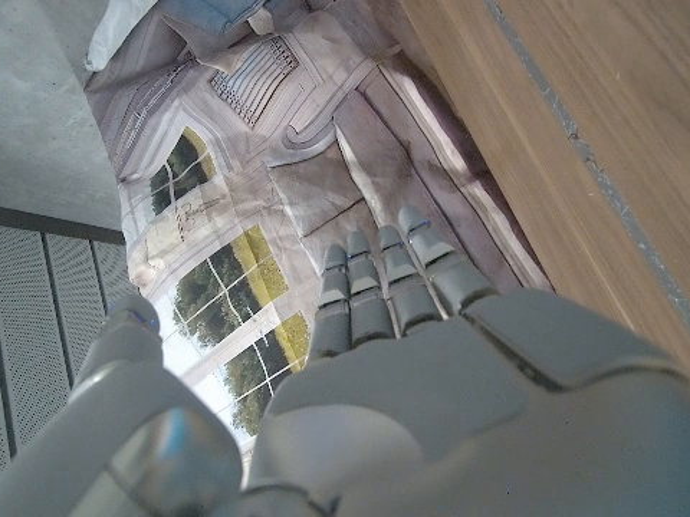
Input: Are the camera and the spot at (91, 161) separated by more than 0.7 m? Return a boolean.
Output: True
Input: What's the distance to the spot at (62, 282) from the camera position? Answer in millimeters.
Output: Approximately 1282 mm
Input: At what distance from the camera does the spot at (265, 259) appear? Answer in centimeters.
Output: Approximately 63.5 cm
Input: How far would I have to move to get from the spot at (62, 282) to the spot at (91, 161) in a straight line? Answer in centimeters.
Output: Approximately 47.6 cm
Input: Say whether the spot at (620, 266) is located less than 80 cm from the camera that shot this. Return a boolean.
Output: True
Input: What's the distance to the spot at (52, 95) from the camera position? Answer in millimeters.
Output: Approximately 940 mm
